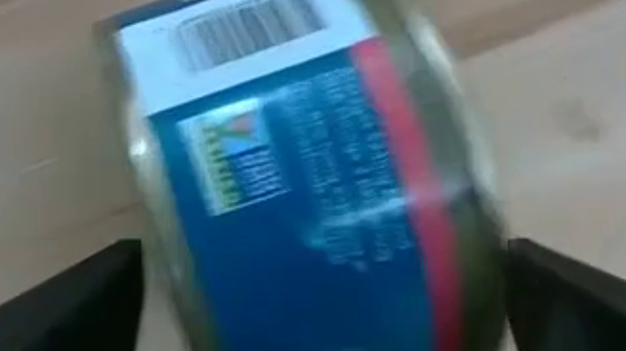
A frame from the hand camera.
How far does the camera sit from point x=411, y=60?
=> 3.4 in
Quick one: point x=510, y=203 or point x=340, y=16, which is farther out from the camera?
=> Point x=510, y=203
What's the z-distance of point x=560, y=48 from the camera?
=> 7.6 in
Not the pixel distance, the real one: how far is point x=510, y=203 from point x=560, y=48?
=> 2.0 in
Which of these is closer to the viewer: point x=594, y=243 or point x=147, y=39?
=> Point x=147, y=39
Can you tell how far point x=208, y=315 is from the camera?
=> 3.1 in
